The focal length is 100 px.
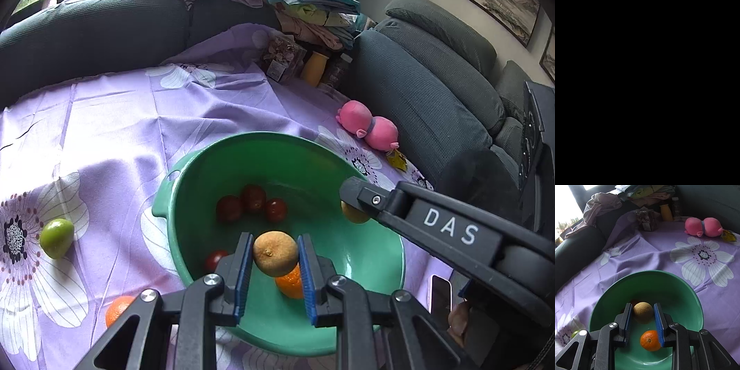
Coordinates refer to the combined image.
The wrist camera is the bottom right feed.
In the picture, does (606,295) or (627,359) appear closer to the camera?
(627,359)

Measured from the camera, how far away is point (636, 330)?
20.7cm

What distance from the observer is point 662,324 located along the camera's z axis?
0.261ft

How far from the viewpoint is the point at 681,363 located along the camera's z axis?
40mm

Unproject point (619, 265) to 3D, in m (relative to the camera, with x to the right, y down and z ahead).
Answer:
(-0.101, -0.043, 0.353)

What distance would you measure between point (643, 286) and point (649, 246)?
0.214 m

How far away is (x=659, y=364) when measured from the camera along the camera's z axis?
0.137 m

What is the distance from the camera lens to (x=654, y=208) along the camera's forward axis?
21.05 inches

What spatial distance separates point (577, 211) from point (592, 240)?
2.781 feet

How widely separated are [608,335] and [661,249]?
0.354 metres

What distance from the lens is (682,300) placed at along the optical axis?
184 millimetres

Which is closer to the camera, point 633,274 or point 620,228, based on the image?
point 633,274

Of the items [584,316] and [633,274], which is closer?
[633,274]

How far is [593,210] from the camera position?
42.8 cm

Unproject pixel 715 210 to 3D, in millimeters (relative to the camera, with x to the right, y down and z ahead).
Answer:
(357, -350, 348)

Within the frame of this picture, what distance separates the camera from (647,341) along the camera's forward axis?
6.01 inches

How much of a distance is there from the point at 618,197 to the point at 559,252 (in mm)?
484

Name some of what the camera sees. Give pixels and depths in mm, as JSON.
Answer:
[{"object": "orange", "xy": [650, 340], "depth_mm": 153}, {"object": "bowl", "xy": [693, 298], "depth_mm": 143}]
